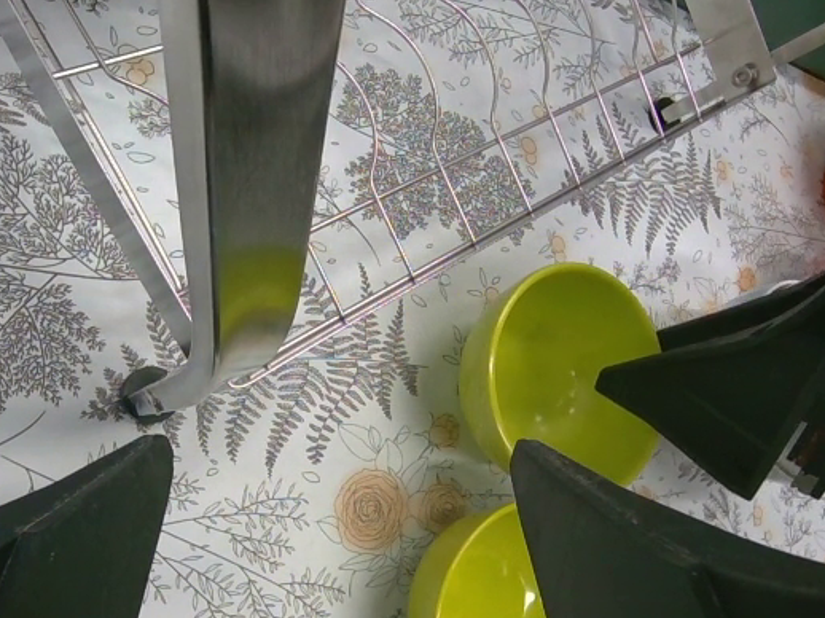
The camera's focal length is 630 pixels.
Prompt: What forward advance puts the fingertips level with the lime green bowl at pixel [572, 320]?
Response: 14.9 centimeters

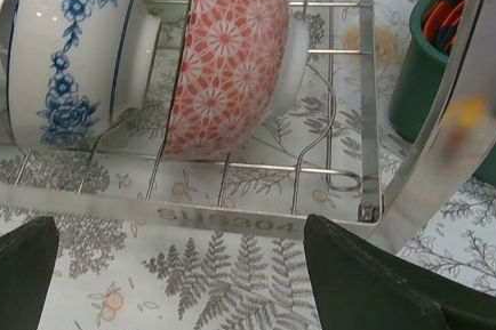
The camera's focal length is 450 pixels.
Prompt: What forward advance puts the fingertips level with the white bowl at pixel [85, 32]?
Response: 8.6 centimeters

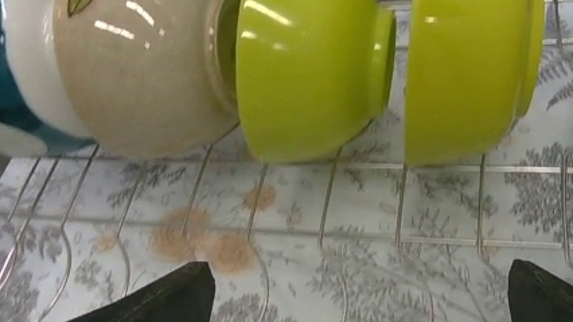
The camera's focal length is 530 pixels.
Prompt: What forward advance puts the fingertips level with the lime green bowl at pixel [316, 38]?
Response: 11.6 centimeters

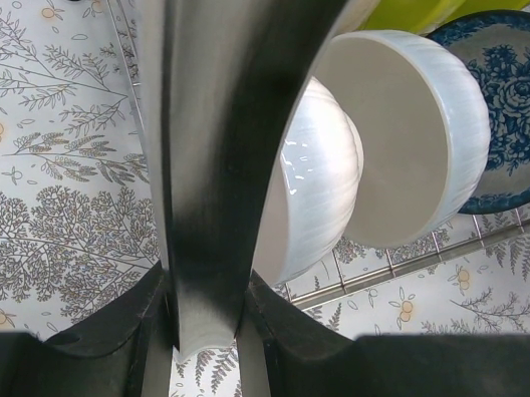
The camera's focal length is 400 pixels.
Prompt: What forward advance puts the fingertips level with the dish rack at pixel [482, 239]?
Response: 12.2 centimeters

